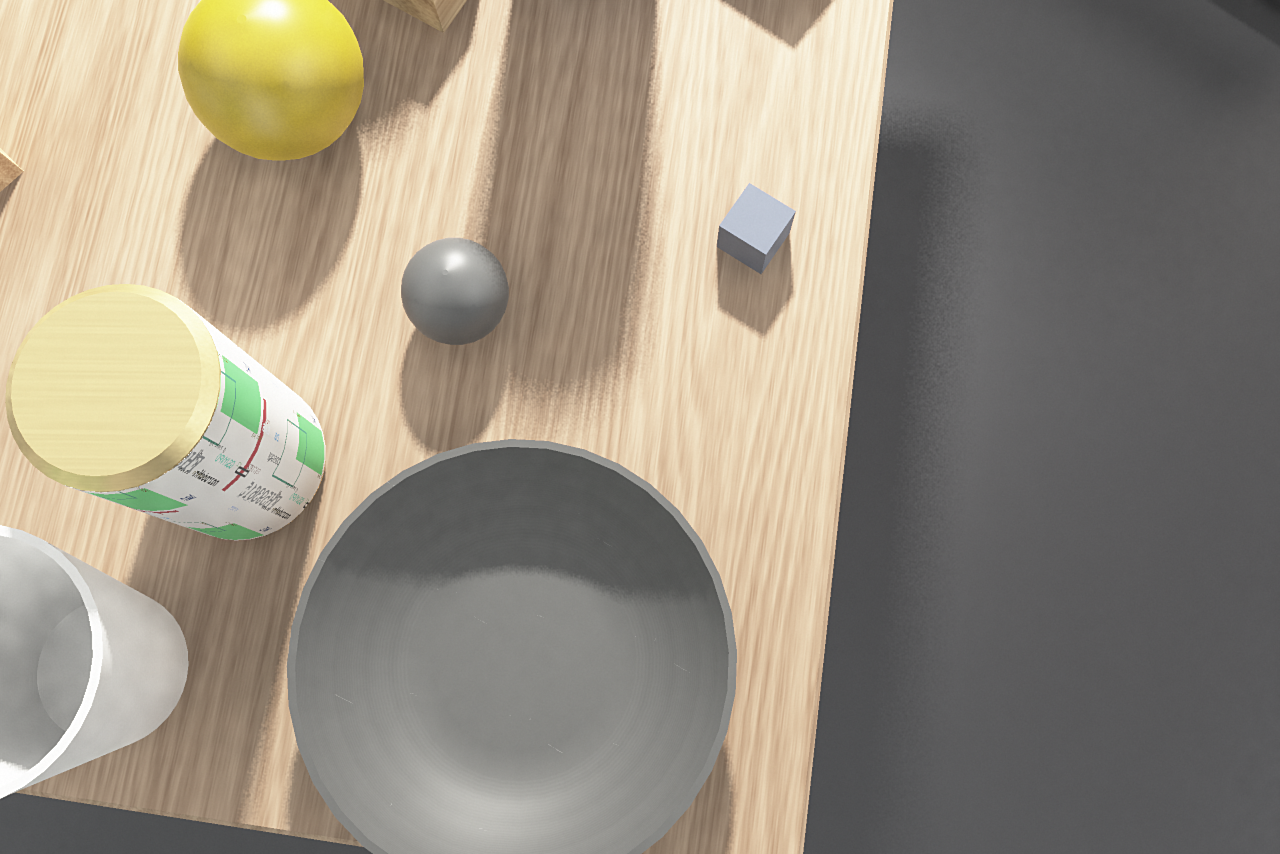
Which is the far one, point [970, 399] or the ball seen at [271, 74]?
point [970, 399]
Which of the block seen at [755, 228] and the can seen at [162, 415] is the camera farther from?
block
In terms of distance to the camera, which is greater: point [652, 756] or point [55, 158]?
point [55, 158]
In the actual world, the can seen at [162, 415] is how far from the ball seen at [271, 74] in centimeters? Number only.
15.7
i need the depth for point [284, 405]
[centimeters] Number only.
41.3
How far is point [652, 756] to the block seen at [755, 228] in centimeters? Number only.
21.0
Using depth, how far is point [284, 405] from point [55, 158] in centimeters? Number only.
18.6
